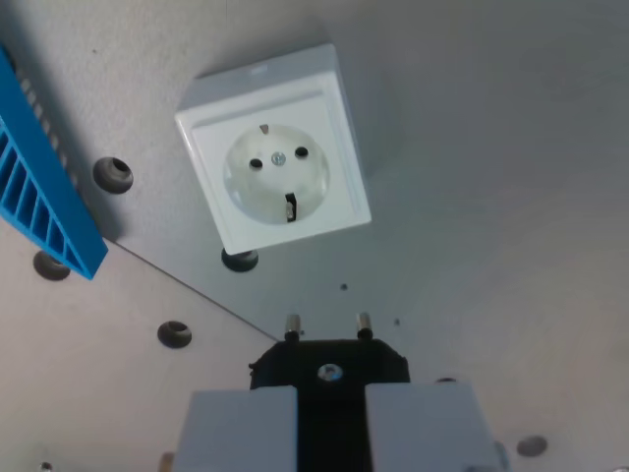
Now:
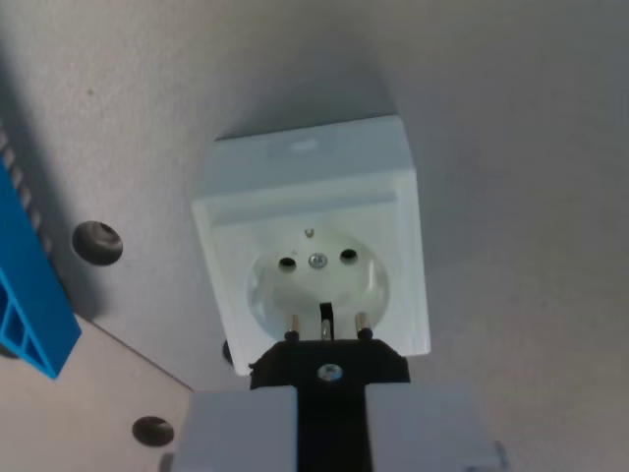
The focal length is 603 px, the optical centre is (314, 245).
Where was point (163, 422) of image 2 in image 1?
[183, 328]
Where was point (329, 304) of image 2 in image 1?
[292, 194]
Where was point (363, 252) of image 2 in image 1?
[311, 147]
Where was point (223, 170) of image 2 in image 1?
[198, 94]
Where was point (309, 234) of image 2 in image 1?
[264, 130]
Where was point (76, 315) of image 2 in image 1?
[102, 237]
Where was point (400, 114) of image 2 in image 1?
[333, 41]
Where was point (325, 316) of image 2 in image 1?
[289, 200]
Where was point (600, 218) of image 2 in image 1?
[507, 111]
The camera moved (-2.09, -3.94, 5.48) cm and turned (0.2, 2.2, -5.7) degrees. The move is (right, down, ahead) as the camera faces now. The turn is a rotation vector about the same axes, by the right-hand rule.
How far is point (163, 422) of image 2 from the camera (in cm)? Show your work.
In image 1: (183, 328)
Lens distortion: small
Corrected for the turn = (183, 328) rotated by (-0.2, -2.2, 5.7) degrees = (151, 316)
Parallax in y = 316 − 422 = -106 px
Pixels from centre = 316 − 245 = 71 px
Depth = (focal length × move down − pixels from centre × move ahead) ÷ parallax = (603 × (-3.94) − 71 × 5.48) ÷ (-106) = (-2375.82 − 389.08) ÷ (-106) = -2764.9 ÷ (-106) = 26.1 cm
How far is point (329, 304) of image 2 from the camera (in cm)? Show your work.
In image 1: (292, 194)
Lens distortion: small
Corrected for the turn = (292, 194) rotated by (-0.2, -2.2, 5.7) degrees = (274, 193)
Parallax in y = 193 − 304 = -111 px
Pixels from centre = 193 − 245 = -52 px
Depth = (focal length × move down − pixels from centre × move ahead) ÷ parallax = (603 × (-3.94) − (-52) × 5.48) ÷ (-111) = (-2375.82 − (-284.96)) ÷ (-111) = -2090.86 ÷ (-111) = 18.8 cm
